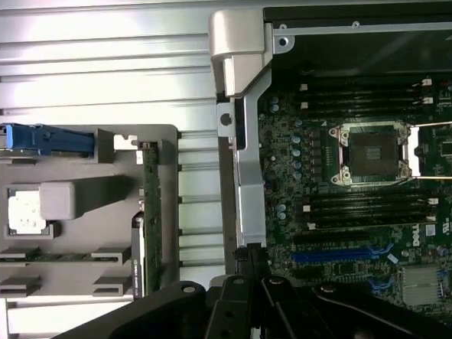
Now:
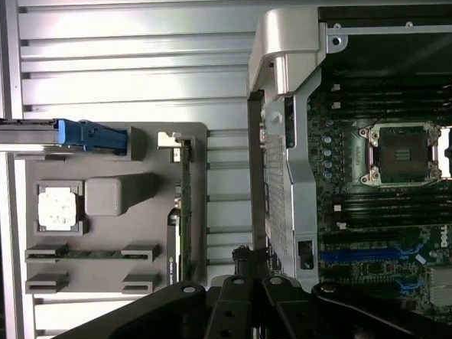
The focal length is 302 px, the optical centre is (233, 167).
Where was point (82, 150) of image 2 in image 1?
[37, 154]
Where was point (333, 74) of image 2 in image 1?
[300, 74]
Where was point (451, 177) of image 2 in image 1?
[421, 176]
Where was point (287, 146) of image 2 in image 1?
[238, 148]
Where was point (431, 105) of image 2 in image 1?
[401, 104]
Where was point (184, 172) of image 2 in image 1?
[148, 174]
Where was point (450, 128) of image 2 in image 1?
[420, 126]
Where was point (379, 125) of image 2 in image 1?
[349, 125]
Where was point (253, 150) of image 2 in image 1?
[223, 151]
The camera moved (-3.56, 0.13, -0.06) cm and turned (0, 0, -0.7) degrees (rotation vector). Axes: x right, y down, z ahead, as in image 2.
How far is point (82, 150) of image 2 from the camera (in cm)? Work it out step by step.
Same point in image 1: (37, 154)
Lens distortion: small
With the camera's turn undone = (37, 154) rotated by (0, 0, 0.7) degrees = (37, 152)
Shift in x = 37 - 82 = -45 px
Pixels from centre = 37 - 233 = -196 px
Depth = (focal length * move right - pixels from centre * move ahead) / shift = (302 * (-3.56) - (-196) * (-0.06)) / (-45) = (-1075.12 - 11.76) / (-45) = -1086.88 / (-45) = 24.2 cm
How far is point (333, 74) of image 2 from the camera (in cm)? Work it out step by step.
Same point in image 1: (300, 74)
Lens distortion: small
With the camera's turn undone = (300, 74) rotated by (0, 0, 0.7) degrees = (301, 75)
Shift in x = 301 - 333 = -32 px
Pixels from centre = 301 - 233 = 68 px
Depth = (focal length * move right - pixels from centre * move ahead) / shift = (302 * (-3.56) - 68 * (-0.06)) / (-32) = (-1075.12 - (-4.08)) / (-32) = -1071.04 / (-32) = 33.5 cm
